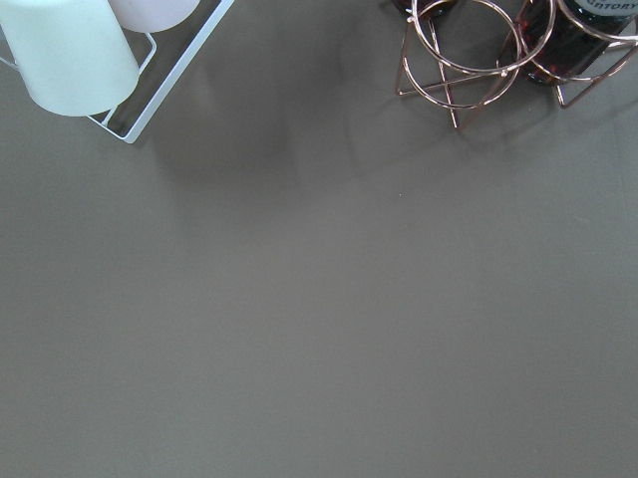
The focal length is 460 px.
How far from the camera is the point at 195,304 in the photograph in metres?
0.401

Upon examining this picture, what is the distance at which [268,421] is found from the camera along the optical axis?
0.389 metres

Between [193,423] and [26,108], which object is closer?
[193,423]

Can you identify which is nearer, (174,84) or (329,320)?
(329,320)

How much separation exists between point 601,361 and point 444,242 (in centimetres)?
15.7

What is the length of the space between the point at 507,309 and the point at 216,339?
245mm

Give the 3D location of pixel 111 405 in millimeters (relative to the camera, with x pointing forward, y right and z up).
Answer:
(400, -180, -142)

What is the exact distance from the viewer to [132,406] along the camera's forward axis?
1.306 ft

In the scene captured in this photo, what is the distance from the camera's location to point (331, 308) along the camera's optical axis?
0.392m

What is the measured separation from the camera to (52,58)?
0.289 meters

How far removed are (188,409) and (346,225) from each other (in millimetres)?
207

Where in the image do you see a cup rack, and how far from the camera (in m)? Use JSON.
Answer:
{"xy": [177, 68], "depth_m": 0.413}

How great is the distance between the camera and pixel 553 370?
375 mm

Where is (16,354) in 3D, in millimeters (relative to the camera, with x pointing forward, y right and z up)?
(409, -269, -100)

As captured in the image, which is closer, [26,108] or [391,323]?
[391,323]

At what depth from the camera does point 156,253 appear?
40.7 centimetres

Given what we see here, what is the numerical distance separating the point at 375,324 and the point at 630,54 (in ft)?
0.866

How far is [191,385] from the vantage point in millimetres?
396
